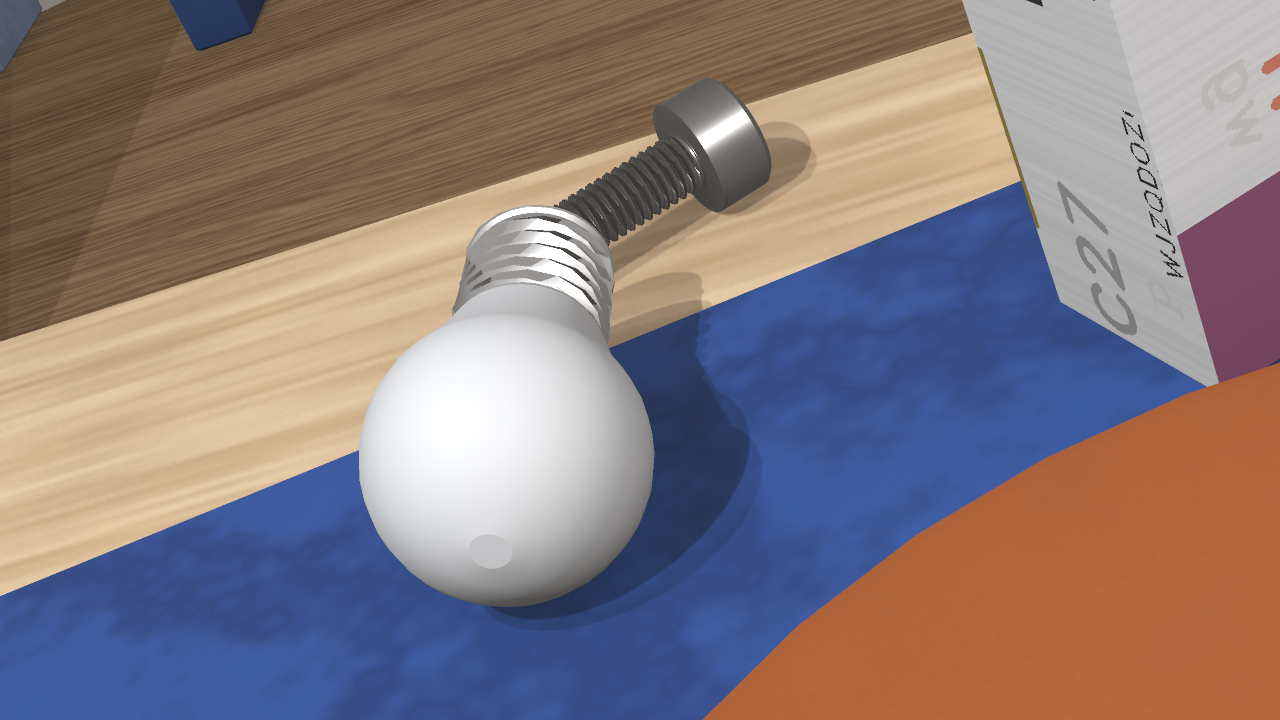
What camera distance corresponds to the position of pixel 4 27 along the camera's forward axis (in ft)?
8.722

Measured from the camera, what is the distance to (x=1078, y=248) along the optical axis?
0.329 m

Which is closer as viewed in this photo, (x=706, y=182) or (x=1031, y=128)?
(x=1031, y=128)

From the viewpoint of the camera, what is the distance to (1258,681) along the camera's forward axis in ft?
0.843

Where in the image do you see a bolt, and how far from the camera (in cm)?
(683, 161), 40.4 cm

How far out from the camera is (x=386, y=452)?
314 mm

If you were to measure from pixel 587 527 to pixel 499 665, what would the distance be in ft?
0.092

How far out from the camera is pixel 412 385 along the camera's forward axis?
314 mm

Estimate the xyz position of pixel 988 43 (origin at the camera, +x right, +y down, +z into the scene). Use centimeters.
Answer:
(5.0, -4.6, 31.9)

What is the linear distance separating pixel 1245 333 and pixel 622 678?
100mm

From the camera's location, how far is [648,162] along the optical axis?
0.404 meters

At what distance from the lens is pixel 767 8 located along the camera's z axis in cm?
198.2

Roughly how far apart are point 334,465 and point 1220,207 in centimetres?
16.4

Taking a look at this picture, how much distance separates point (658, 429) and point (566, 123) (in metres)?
1.598

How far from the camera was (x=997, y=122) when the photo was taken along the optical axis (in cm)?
40.2

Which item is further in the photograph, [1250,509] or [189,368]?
[189,368]

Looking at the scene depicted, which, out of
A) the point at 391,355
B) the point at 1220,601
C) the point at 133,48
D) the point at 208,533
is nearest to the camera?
the point at 1220,601

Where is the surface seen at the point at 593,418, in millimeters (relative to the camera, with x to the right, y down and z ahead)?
(-7, 8, 312)
